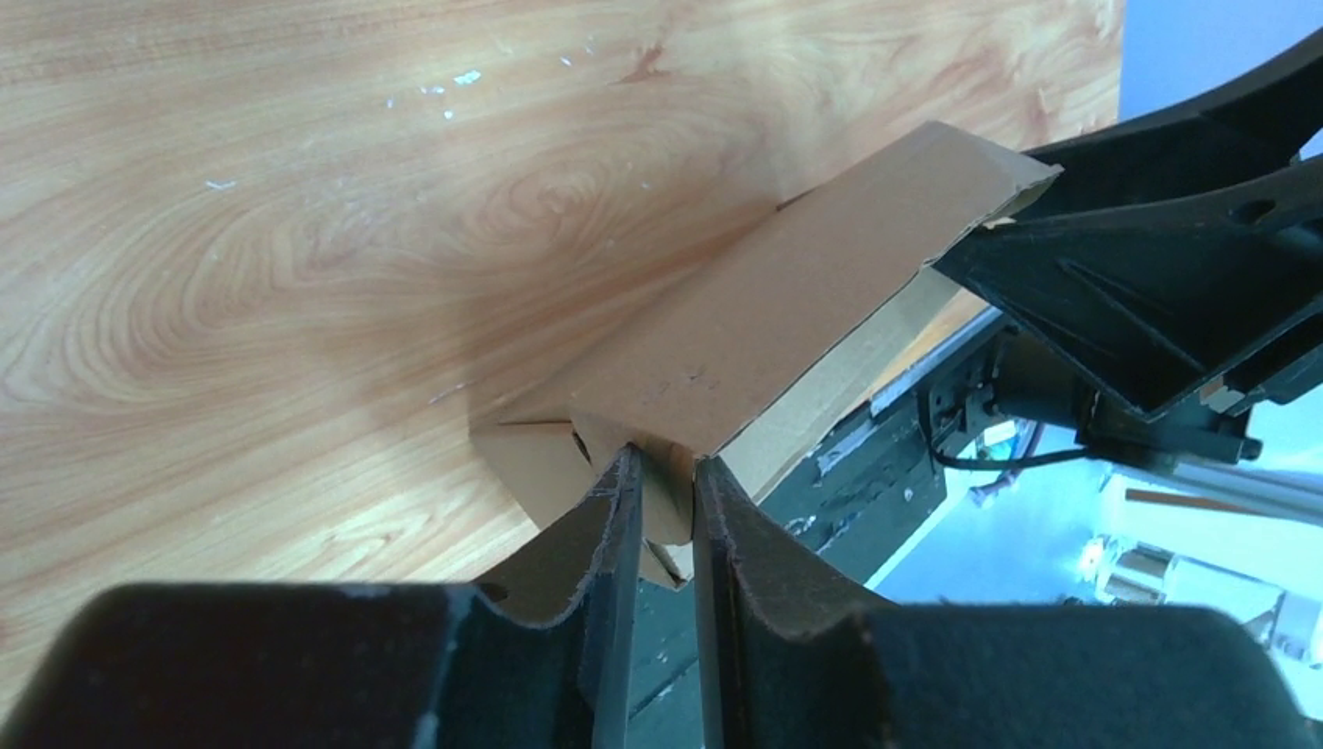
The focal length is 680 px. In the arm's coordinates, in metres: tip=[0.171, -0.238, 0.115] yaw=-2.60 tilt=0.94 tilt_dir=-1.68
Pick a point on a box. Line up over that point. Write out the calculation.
Box: pixel (727, 375)
Going straight down, the gripper lands at: (576, 426)
Offset right in the image ~ 0.016 m
Offset up in the image ~ 0.017 m
Image right, in the arm's axes = (cos(yaw), sin(yaw)) = (cos(-2.60), sin(-2.60)) = (-0.857, -0.516)
Image up, in the arm's axes = (-sin(yaw), cos(yaw)) = (0.516, -0.857)
Move = offset right * image right + offset up * image up = 0.016 * (-0.857, -0.516) + 0.017 * (0.516, -0.857) = (-0.005, -0.023) m
Target = tip + move = (0.171, -0.238) + (-0.005, -0.023) = (0.166, -0.261) m
Distance to move = sqrt((-0.005)**2 + (-0.023)**2) = 0.024 m
Lined up to begin with (within 0.02 m)? 0.024 >= 0.02, so no
